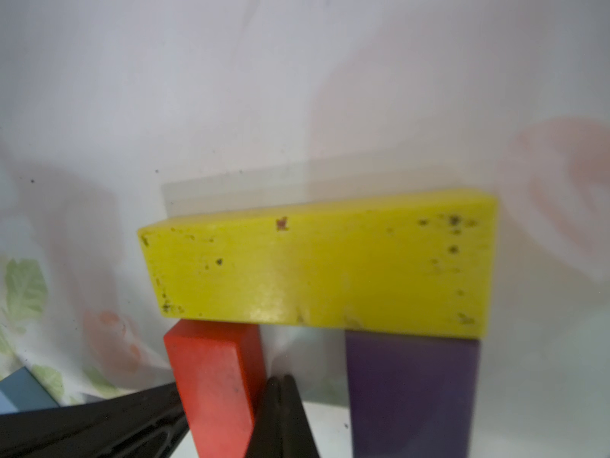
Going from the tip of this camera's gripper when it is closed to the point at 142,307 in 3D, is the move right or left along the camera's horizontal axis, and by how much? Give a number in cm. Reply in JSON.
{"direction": "left", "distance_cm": 6.1}

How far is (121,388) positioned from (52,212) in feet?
0.29

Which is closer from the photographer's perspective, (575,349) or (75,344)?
(575,349)

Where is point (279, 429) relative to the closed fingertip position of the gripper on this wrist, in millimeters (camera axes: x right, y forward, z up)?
(2, -25, 2)

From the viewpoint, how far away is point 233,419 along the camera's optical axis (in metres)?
0.08

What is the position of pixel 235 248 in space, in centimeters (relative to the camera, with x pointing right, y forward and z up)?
(-1.9, 6.6, -0.5)

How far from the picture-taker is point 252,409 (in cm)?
8.0

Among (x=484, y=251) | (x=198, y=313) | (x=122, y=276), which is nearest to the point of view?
(x=484, y=251)

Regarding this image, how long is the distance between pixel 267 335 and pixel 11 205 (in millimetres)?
132

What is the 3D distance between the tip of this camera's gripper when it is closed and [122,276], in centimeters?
7.7

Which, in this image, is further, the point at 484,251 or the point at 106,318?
the point at 106,318

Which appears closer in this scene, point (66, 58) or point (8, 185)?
point (66, 58)

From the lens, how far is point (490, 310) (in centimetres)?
7.0

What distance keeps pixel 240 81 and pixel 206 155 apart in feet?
0.07

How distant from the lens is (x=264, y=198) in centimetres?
7.5

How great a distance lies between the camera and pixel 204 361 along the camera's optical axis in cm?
7.7

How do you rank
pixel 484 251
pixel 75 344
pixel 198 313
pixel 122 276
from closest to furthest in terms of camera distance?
1. pixel 484 251
2. pixel 198 313
3. pixel 122 276
4. pixel 75 344

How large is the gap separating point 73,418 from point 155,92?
0.10 metres

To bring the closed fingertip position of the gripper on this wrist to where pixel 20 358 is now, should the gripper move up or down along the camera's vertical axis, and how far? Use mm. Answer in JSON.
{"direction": "down", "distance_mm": 24}

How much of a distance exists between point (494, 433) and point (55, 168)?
173mm

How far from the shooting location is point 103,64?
7.5 centimetres

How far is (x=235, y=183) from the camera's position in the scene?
0.08m

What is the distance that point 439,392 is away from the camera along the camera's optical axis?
0.210 feet

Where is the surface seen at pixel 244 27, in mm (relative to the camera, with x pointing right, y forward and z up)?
(-15, 63, 46)

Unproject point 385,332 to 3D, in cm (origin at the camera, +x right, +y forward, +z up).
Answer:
(1.9, 6.4, -2.4)

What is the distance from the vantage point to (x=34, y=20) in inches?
3.01
